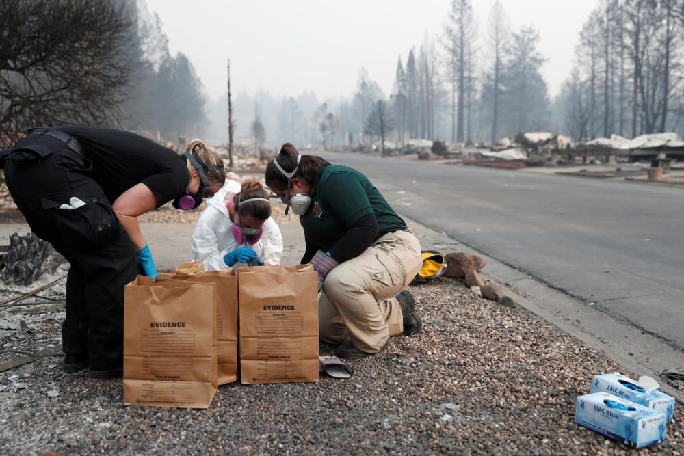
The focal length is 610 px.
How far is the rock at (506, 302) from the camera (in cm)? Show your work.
Edges: (496, 302), (516, 307)
Physical size: about 17.4 cm
Apparent size = sqrt((516 - 496)^2 + (307 - 302)^2) = 21 px
Distance from the camera = focal length * physical size / apparent size = 610 * 17.4 / 21 = 505.4 cm
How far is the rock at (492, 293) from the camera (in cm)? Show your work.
Edges: (480, 292), (502, 292)
Physical size: about 20.1 cm
Apparent size = 502 - 480 = 22 px
Distance from the camera = focal length * physical size / apparent size = 610 * 20.1 / 22 = 557.3 cm
